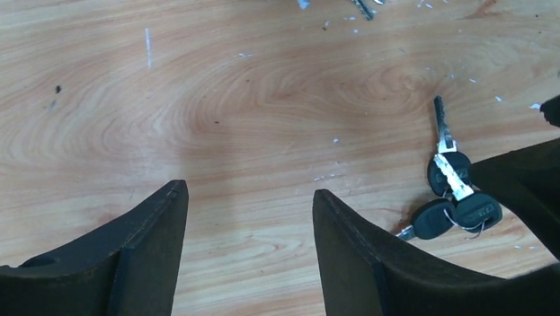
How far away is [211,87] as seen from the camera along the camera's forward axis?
224 mm

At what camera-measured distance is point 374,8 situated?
0.769ft

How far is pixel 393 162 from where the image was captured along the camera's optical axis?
9.77 inches

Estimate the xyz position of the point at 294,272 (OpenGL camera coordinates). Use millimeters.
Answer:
(8, -71, -246)

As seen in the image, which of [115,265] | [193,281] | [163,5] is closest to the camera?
[115,265]

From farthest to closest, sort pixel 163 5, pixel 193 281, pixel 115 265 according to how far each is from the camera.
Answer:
1. pixel 193 281
2. pixel 163 5
3. pixel 115 265

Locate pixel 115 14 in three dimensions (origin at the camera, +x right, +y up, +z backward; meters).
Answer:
(-0.093, 0.081, -0.210)

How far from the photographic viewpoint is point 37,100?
20.9cm

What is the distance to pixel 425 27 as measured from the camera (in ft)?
0.792

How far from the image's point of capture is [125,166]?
221 millimetres

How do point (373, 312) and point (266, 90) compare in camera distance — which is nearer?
point (373, 312)

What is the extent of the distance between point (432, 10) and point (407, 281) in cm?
22.1

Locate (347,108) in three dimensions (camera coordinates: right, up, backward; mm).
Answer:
(40, 30, -239)

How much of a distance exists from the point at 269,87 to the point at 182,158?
66 mm

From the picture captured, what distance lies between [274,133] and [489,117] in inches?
5.45

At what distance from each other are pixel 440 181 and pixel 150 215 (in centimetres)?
19.6

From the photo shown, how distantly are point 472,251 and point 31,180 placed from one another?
278mm

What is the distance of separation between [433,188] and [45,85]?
240mm

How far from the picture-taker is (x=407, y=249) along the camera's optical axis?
92 mm

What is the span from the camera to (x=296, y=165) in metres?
0.238

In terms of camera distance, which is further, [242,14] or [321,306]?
[321,306]

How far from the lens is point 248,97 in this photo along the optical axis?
22.8cm

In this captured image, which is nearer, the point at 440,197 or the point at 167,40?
the point at 167,40
